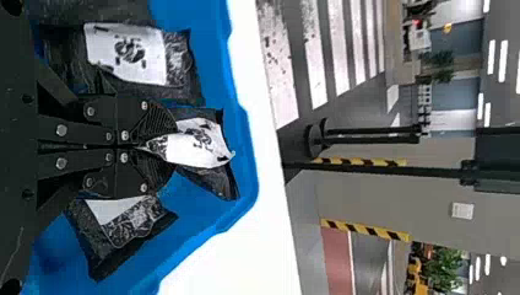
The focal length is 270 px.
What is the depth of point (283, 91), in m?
2.09
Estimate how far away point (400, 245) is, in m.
7.55
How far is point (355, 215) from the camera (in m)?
2.48
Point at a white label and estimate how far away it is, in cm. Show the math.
Location: (125, 47)
Edge pixels: (88, 49), (165, 56)
Size in the image = √((165 − 88)² + (56 − 49)²) = 77 px
Real size ≈ 6.6 cm
Distance = focal length × real size ÷ size in the image = 270 × 6.6 ÷ 77 = 23.1 cm
